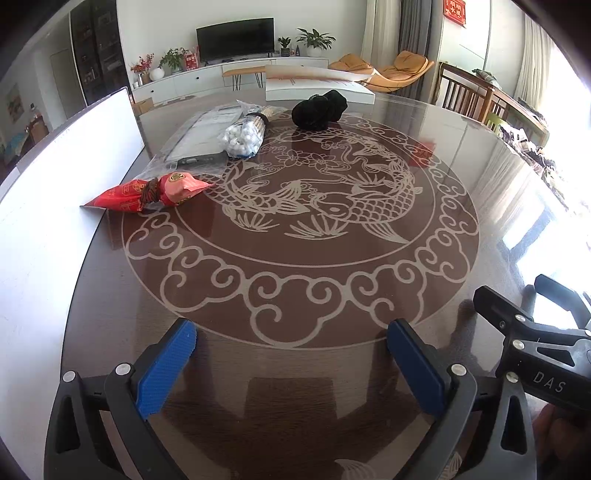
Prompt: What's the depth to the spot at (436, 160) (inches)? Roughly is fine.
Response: Approximately 9 inches

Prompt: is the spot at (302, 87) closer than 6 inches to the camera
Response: No

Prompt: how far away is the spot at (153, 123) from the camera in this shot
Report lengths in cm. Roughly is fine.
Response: Approximately 32 centimeters

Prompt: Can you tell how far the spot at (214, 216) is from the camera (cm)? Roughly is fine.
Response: Approximately 16 centimeters

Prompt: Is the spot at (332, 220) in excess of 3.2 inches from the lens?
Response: Yes

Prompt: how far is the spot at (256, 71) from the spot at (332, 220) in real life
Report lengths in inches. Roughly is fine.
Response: Approximately 98 inches

